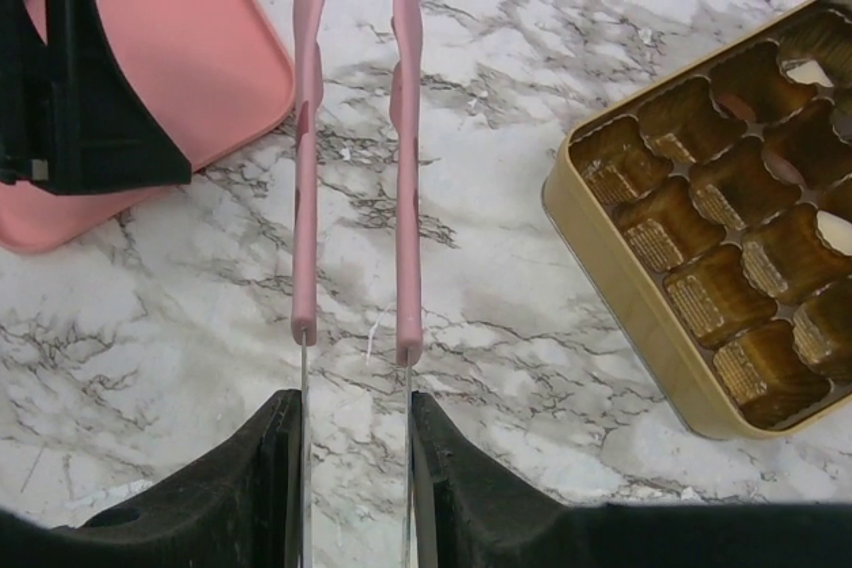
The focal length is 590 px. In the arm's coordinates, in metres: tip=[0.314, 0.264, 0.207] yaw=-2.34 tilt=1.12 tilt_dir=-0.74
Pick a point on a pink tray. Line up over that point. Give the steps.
Pink tray: pixel (200, 55)
Where the gripper would land: (395, 444)
Offset right in the image ≈ -0.126 m
Offset up in the image ≈ 0.255 m
Image right, in the arm's axes = (cos(yaw), sin(yaw)) = (cos(-2.34), sin(-2.34)) = (-0.696, -0.718)
Image up, in the arm's axes = (-sin(yaw), cos(yaw)) = (0.718, -0.696)
Move = offset right × image right + offset up × image up = -0.126 × (-0.696, -0.718) + 0.255 × (0.718, -0.696) = (0.271, -0.087) m
Target = tip + move = (0.314, 0.264) + (0.271, -0.087) = (0.585, 0.177) m
Distance to move = √(0.271² + (-0.087)²) = 0.285 m
Already lined up (within 0.02 m)? 0.285 ≥ 0.02, so no
